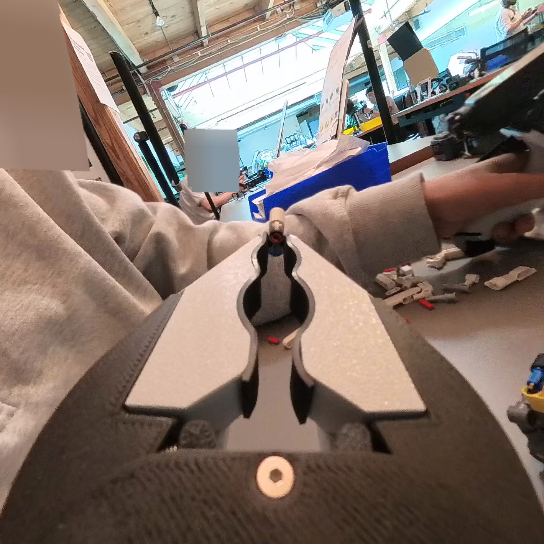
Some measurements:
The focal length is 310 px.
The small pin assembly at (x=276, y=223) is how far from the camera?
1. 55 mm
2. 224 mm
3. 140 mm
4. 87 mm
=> 3.
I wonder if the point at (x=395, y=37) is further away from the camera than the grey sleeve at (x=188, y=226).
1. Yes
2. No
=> 1.
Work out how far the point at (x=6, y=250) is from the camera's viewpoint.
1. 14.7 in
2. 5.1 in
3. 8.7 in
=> 3.
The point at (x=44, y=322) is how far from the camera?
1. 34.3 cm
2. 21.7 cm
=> 2.
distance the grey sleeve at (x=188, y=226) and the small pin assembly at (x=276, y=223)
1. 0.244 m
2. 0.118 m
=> 1.
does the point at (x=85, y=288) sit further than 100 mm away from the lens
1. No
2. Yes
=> 2.
